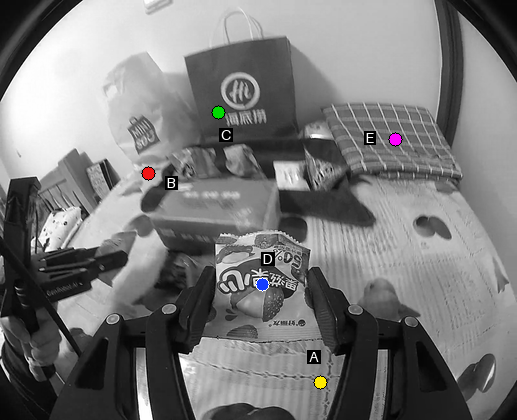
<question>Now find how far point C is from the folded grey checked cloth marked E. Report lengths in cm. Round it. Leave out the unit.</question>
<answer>41</answer>
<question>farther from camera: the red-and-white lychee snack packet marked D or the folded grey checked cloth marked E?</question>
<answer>folded grey checked cloth</answer>
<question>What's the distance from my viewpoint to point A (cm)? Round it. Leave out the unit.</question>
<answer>12</answer>
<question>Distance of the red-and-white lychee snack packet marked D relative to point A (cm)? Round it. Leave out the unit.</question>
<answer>12</answer>
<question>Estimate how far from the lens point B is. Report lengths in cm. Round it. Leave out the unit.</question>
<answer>47</answer>
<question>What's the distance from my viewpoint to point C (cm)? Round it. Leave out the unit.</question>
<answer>40</answer>
